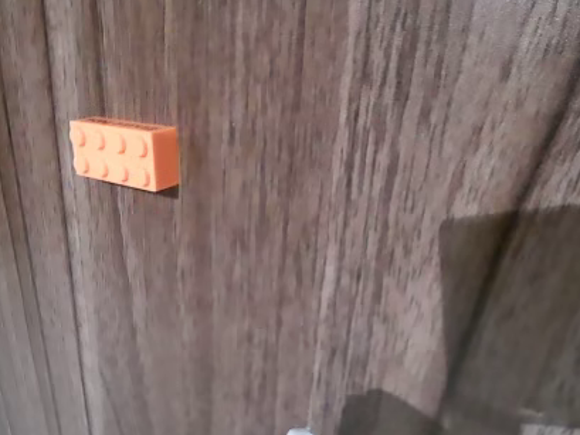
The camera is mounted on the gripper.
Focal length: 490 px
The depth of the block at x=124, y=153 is 0.141 metres.
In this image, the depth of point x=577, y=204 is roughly 0.101 metres.
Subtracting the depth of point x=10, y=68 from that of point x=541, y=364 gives -0.065 metres.
